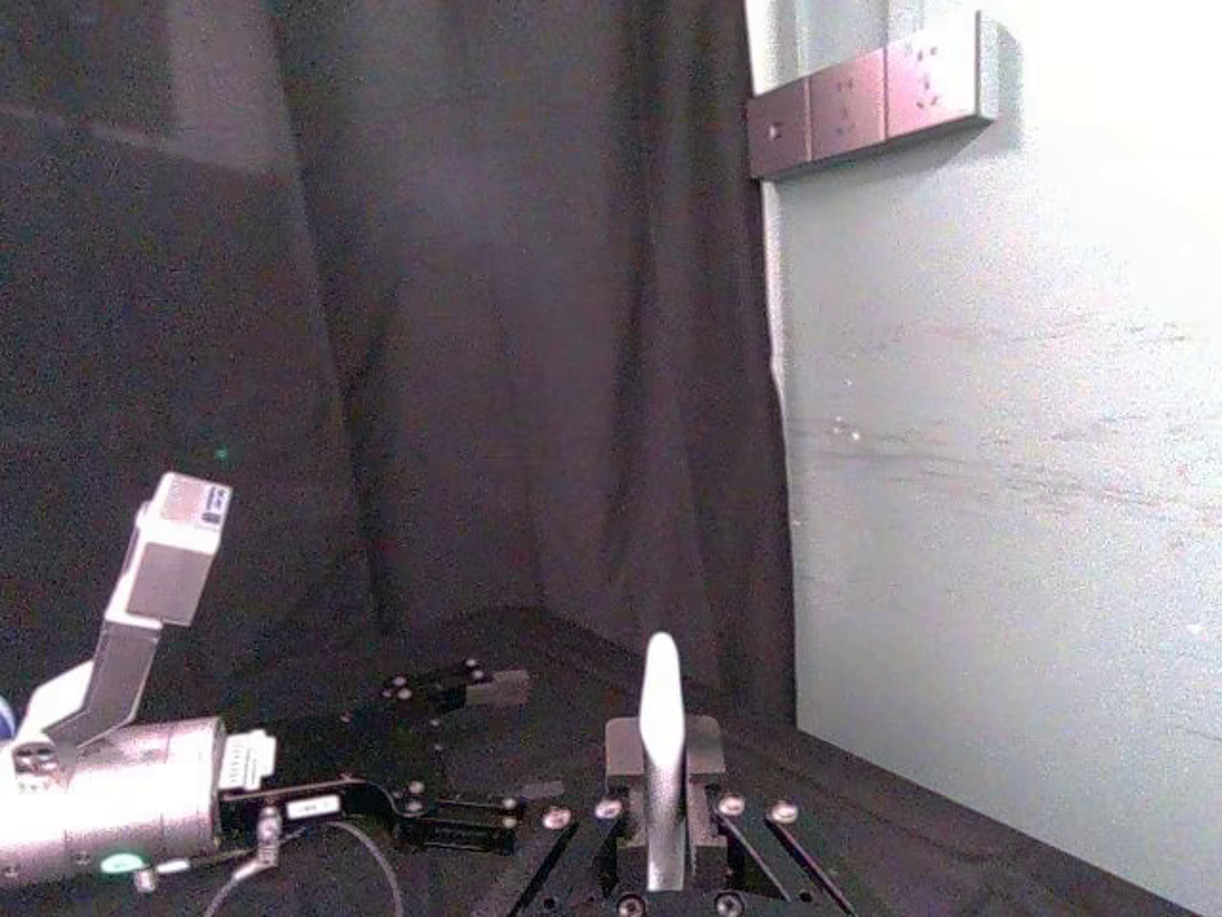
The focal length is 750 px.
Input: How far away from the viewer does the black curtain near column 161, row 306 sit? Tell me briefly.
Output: Estimated at 67.4 centimeters.
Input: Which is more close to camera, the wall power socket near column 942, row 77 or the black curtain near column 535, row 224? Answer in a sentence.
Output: The wall power socket is nearer.
